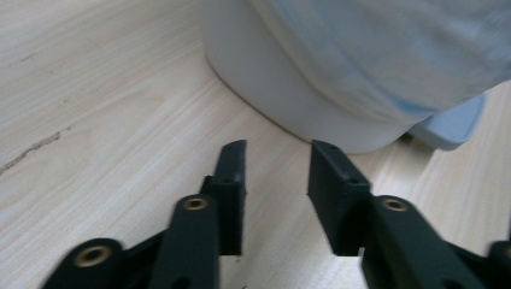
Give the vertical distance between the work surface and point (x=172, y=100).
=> Roughly 0 cm.
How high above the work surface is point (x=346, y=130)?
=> Roughly 3 cm.
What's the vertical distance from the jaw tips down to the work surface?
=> Roughly 5 cm.
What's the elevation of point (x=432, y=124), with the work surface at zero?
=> Roughly 3 cm.
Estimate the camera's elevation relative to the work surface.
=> Roughly 15 cm.
